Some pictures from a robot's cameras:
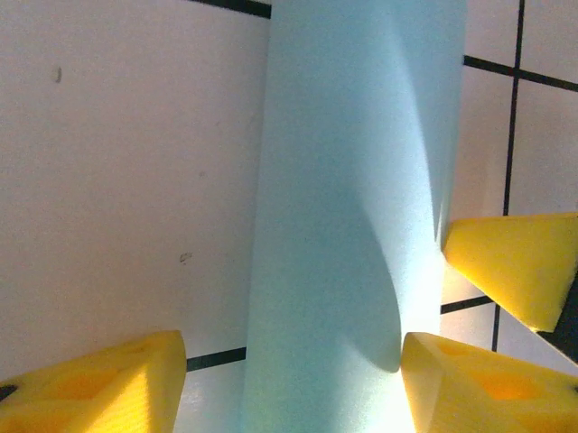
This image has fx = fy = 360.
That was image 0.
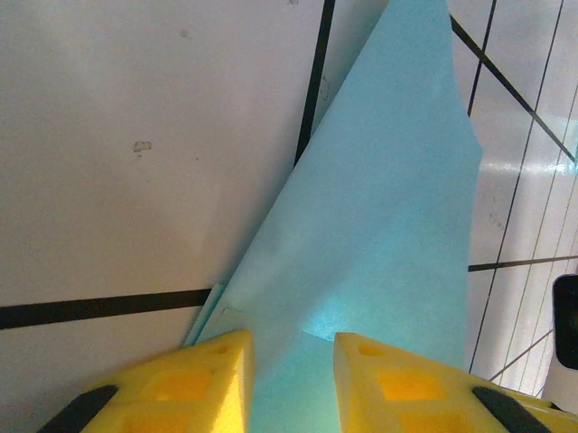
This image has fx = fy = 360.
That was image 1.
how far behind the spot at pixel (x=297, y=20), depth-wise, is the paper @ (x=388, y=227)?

Approximately 43 mm.

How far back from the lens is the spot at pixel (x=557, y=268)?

The camera is 403 mm from the spot at pixel (x=557, y=268).

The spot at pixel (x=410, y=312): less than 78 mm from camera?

no

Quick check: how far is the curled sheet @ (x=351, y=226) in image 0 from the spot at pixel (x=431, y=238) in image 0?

Close to 38 mm.

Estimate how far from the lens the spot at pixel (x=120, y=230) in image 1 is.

Roughly 67 mm from the viewpoint.

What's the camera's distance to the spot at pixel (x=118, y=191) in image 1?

The depth is 65 mm.

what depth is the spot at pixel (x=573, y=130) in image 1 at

That's 315 mm.

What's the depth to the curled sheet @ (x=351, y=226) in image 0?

It's 106 mm away.

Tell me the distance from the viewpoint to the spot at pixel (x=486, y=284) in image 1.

It's 231 mm away.

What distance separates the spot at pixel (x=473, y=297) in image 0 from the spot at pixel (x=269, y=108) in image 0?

Roughly 122 mm.

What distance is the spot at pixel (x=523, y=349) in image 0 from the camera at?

Estimated at 179 mm.

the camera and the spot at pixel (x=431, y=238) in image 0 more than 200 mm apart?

no

